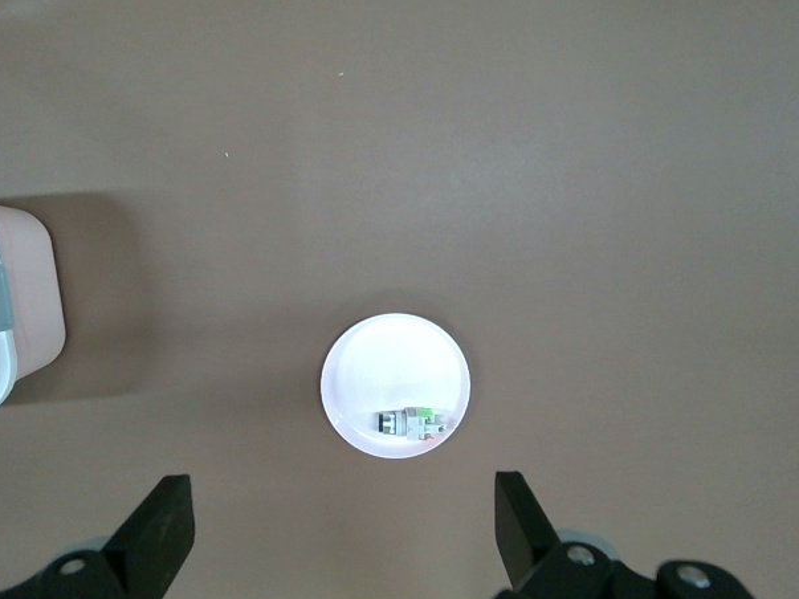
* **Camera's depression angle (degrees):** 83
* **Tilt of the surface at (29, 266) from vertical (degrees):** 12
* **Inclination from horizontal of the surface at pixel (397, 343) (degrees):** 1
